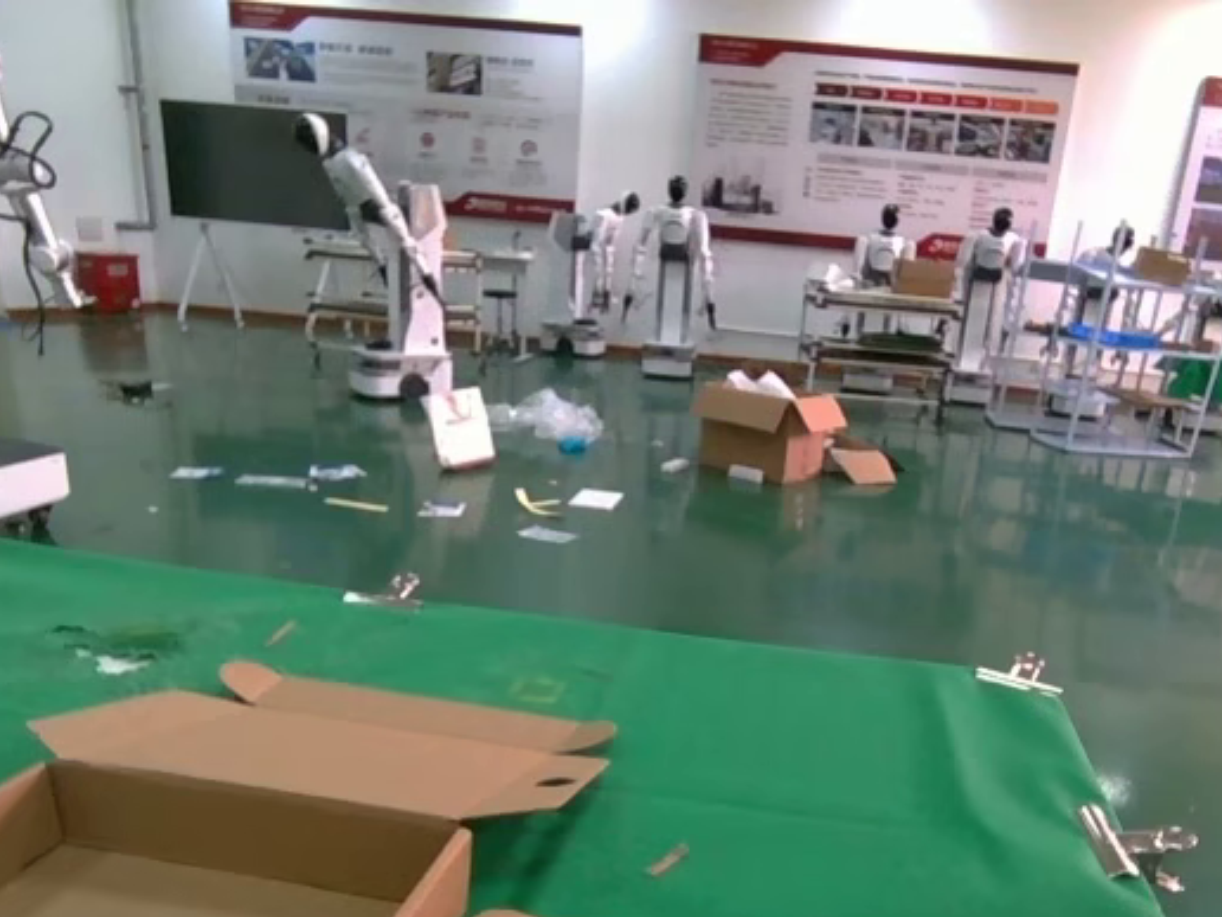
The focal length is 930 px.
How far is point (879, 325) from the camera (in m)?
6.307
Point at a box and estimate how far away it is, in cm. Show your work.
Location: (761, 432)
Edges: (702, 428), (822, 441)
Span in the image = √((822 − 702)² + (441 − 428)²) = 121 px
True span ≈ 62.8 cm
Distance = focal length × true span ÷ span in the image = 930 × 62.8 ÷ 121 = 482.7 cm
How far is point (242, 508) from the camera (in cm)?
353.4
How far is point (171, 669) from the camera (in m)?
0.723
